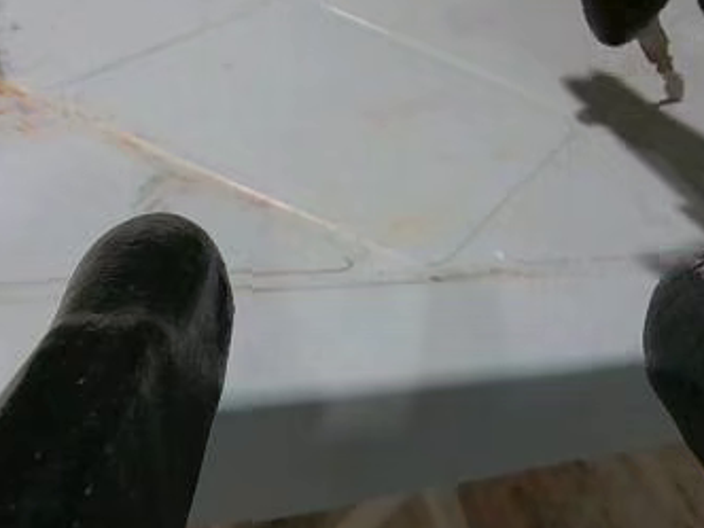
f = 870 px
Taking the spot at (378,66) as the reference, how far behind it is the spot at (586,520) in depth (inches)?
From the camera, the spot at (586,520) is more distant than the spot at (378,66) by 30.9 inches.

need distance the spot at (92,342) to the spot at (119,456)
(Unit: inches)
Straight-line distance, the spot at (92,342) to the spot at (119,456): 0.5 inches.

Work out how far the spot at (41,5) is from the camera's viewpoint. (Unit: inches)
Along the camera's viewing axis, the spot at (41,5) is 10.6 inches out.

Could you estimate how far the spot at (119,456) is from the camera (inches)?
The camera is separated from the spot at (119,456) by 2.6 inches.

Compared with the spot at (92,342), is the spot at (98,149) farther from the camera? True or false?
True

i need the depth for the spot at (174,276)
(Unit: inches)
From where the picture was taken, the spot at (174,276) is about 3.5 inches away.

